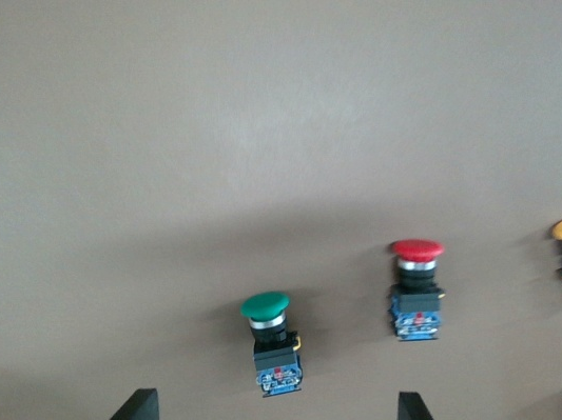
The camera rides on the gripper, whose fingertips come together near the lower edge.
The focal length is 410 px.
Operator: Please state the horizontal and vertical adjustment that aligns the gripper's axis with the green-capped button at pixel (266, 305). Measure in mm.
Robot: Left by 22 mm, up by 1 mm
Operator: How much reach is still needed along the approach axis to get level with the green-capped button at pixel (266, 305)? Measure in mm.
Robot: Approx. 160 mm
